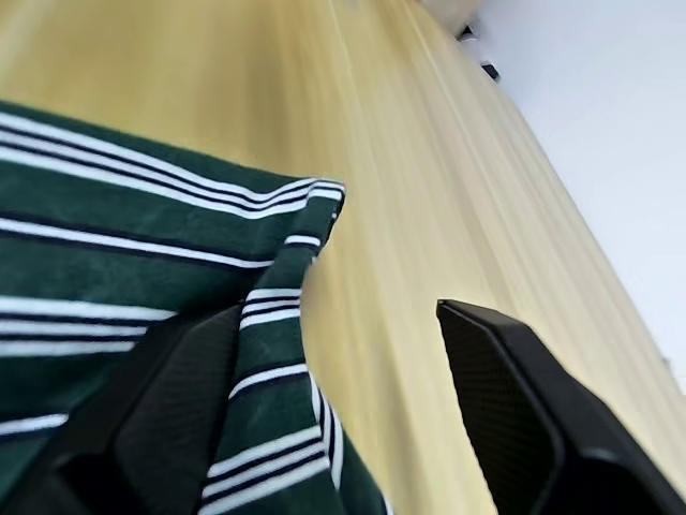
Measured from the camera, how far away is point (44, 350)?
0.223ft

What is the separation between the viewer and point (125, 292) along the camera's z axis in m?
0.079

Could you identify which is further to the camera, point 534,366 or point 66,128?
point 66,128

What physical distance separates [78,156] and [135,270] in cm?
4.0

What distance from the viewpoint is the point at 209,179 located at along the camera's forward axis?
0.112 m

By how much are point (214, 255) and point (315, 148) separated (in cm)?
11.2

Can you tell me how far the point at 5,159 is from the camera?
77 mm

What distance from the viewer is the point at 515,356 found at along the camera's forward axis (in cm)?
6.2

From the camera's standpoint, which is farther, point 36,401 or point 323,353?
point 323,353

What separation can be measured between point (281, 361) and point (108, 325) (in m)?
0.042

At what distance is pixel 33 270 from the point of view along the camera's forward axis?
72mm

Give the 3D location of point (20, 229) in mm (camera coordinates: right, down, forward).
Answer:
(-74, -11, 73)

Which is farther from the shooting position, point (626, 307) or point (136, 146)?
point (626, 307)

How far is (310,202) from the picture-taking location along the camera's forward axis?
0.431 feet

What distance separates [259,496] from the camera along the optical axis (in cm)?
7.3

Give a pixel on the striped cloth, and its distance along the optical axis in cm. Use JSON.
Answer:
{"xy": [108, 235], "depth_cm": 8.4}

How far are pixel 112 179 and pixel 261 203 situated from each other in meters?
0.044

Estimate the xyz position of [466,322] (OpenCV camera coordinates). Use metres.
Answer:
(0.031, 0.011, 0.081)
